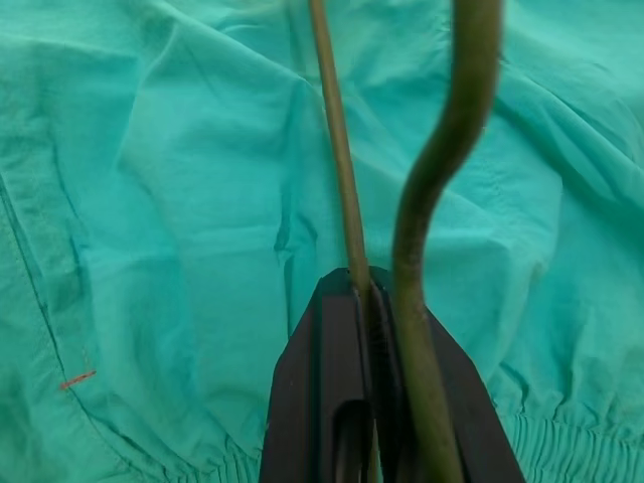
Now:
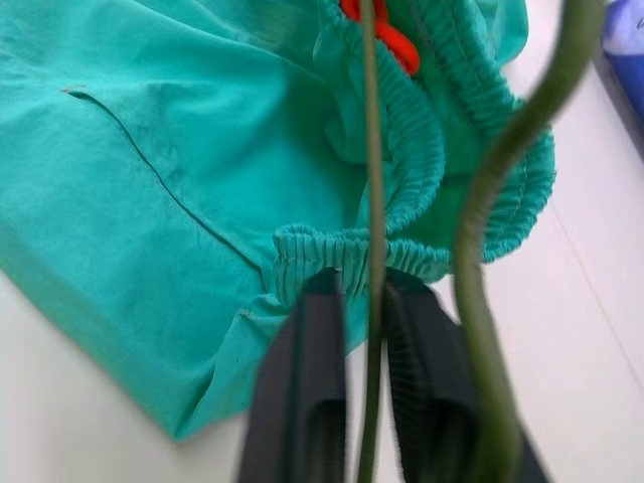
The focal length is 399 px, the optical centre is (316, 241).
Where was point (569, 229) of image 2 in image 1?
out of view
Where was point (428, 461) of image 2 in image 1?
on the gripper
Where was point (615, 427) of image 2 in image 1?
out of view
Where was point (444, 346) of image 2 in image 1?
on the gripper
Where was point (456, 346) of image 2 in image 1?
on the gripper
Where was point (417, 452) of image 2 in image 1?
on the gripper
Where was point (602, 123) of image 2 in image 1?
out of view
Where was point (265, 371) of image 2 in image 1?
on the gripper
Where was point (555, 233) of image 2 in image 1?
out of view
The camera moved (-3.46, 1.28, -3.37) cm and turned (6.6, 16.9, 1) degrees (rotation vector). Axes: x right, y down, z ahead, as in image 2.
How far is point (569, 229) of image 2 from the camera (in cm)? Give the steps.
Same point in image 1: out of view, so can't triangulate
Estimated depth ~ 30.0 cm
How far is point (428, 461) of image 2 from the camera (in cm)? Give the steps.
Same point in image 1: it moves with the camera, so can't triangulate
Estimated depth ~ 6.3 cm
